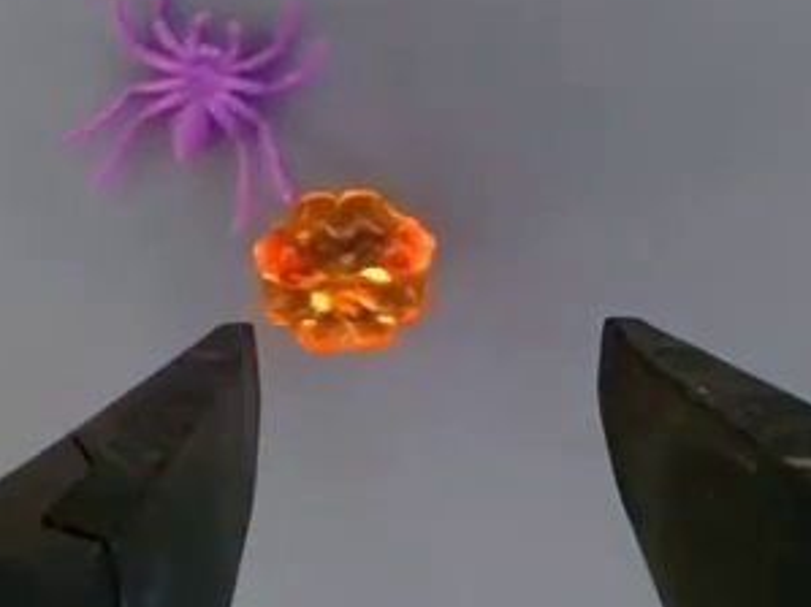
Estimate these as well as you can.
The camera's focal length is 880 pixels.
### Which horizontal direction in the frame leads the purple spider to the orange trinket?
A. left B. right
B

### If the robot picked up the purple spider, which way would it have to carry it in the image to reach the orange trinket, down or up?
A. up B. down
B

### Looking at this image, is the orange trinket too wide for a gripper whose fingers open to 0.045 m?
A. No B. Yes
A

